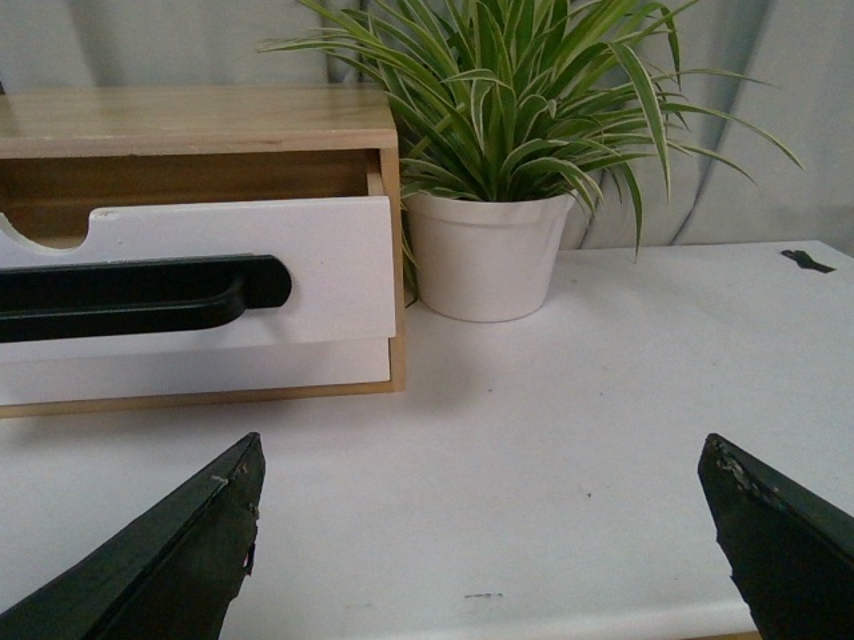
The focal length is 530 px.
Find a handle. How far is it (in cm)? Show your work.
Position in the image: (134, 298)
Opposite edges: (142, 262), (147, 332)
Span in the image = sqrt((147 - 142)^2 + (332 - 262)^2) = 70 px
True span ≈ 3.5 cm
Distance from the camera = focal length * true span / span in the image = 530 * 3.5 / 70 = 26.5 cm
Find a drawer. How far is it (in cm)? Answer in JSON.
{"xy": [319, 267], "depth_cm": 27.1}
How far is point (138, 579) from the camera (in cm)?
6.4
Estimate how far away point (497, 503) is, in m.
0.343
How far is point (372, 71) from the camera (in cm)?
48.7
